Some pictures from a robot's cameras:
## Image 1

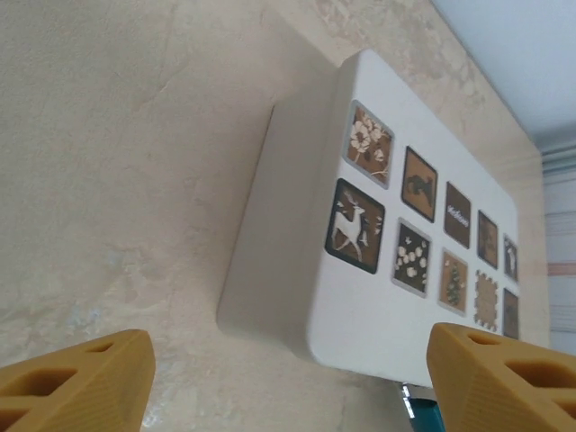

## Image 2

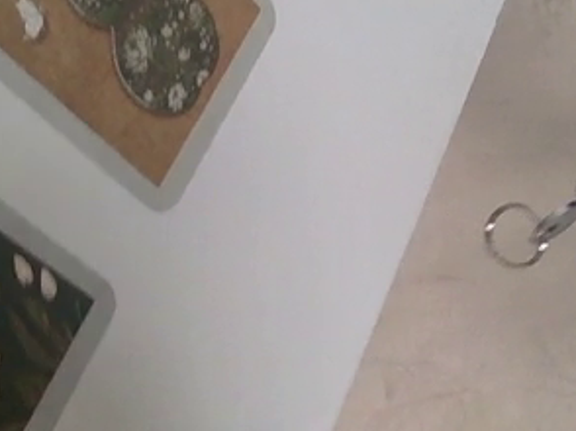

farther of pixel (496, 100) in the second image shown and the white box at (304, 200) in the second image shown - Pixel (496, 100) in the second image shown.
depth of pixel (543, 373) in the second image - 0.343 m.
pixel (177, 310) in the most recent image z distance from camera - 0.102 m.
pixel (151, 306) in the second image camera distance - 0.099 m.
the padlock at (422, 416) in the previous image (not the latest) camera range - 0.236 m.
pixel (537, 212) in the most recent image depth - 0.344 m.
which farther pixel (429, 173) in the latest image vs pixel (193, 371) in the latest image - Pixel (429, 173) in the latest image.
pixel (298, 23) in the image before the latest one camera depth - 0.298 m.
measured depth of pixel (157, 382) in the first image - 0.185 m.
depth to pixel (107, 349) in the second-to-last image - 0.079 m.
